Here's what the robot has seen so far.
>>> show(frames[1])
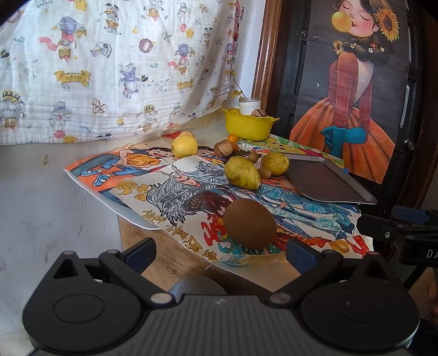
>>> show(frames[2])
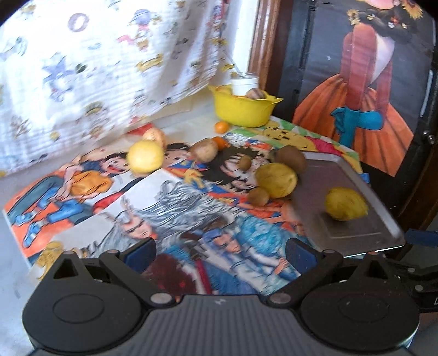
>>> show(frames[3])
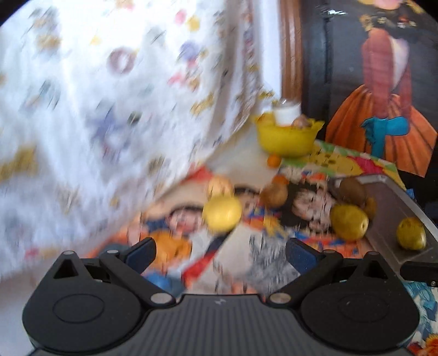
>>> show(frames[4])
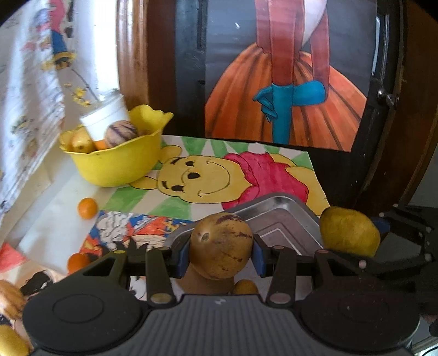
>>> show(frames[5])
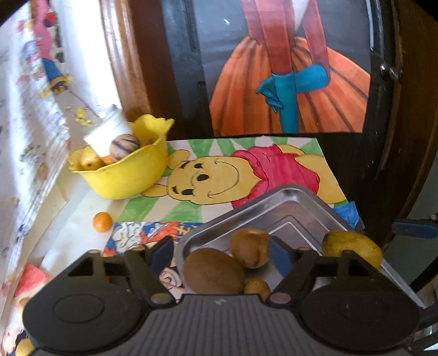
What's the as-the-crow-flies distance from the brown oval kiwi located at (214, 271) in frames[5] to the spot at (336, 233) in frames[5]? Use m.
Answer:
0.128
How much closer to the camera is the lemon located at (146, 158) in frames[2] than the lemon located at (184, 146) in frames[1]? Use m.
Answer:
0.140
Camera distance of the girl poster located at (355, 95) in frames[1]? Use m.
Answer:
0.777
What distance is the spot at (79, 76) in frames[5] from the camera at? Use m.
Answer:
0.328
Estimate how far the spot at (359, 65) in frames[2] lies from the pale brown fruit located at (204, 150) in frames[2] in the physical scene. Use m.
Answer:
0.796
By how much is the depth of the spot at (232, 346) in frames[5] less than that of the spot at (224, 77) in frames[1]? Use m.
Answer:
0.619
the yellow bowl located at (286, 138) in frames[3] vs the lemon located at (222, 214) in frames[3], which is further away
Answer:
yellow bowl
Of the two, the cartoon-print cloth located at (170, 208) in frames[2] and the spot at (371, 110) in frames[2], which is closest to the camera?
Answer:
cartoon-print cloth located at (170, 208) in frames[2]
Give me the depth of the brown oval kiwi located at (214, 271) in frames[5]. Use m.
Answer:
0.179
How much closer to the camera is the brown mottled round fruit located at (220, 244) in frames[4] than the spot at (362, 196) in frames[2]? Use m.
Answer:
0.212
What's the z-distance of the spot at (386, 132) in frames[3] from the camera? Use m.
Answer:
0.652
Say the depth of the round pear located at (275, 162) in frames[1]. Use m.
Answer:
0.415
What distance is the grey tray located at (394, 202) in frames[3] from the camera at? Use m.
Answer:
0.327
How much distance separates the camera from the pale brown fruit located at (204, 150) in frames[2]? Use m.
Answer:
0.341
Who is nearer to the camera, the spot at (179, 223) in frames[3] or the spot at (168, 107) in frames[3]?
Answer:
spot at (168, 107) in frames[3]
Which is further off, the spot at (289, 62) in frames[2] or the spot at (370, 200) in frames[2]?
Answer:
spot at (289, 62) in frames[2]
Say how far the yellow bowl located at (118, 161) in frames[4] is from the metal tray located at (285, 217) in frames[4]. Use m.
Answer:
0.258
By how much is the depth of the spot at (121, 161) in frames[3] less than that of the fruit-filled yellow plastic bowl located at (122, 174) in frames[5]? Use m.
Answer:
0.070
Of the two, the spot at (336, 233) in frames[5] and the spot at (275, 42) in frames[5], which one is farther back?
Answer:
spot at (275, 42) in frames[5]
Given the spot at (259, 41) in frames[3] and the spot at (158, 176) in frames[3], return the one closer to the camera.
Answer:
spot at (158, 176) in frames[3]
